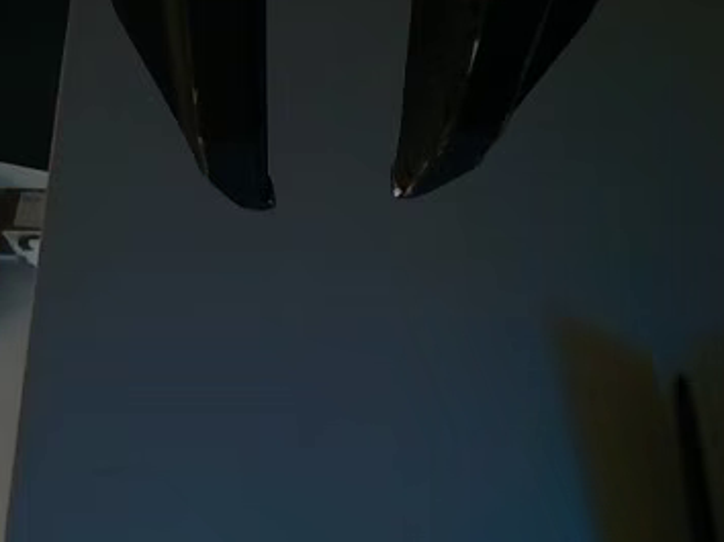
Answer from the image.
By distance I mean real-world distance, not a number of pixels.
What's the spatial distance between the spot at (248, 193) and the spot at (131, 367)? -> around 24.0 cm
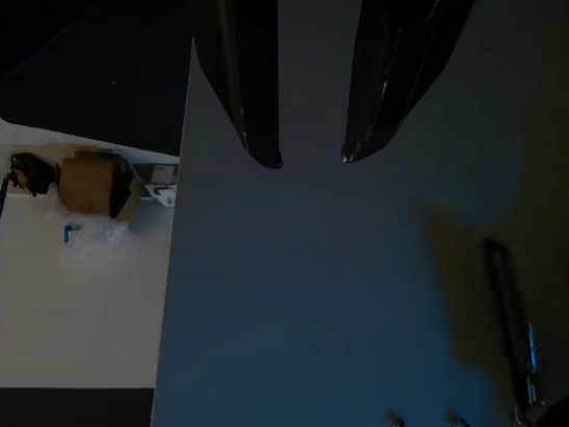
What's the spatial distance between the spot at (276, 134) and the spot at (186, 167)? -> around 27.4 cm
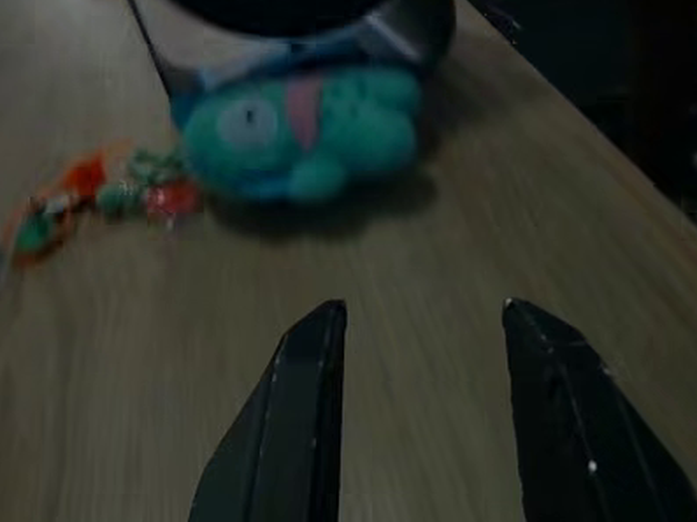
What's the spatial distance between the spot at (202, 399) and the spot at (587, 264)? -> around 13.1 cm
